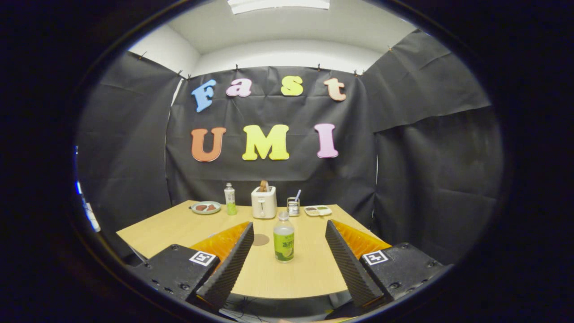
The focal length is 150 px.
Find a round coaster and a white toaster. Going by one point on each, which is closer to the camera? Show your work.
Round coaster: at (260, 238), depth ≈ 50.0 cm
White toaster: at (263, 198), depth ≈ 70.0 cm
Depths: 50.0 < 70.0
Closer: round coaster
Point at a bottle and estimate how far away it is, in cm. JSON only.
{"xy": [284, 230], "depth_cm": 34.4}
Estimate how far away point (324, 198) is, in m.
1.017
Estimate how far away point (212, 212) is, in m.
0.704
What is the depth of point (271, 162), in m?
1.006
